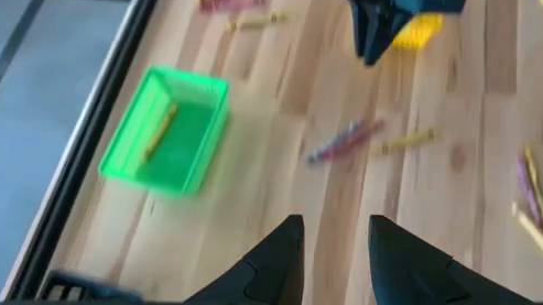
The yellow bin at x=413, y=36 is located 42.6 centimeters from the end effector's fingertips.
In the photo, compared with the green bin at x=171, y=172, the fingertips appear lower.
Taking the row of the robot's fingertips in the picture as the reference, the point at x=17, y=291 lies below it.
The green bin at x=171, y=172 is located 39.7 centimeters from the end effector's fingertips.
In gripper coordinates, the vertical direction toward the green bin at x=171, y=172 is down.
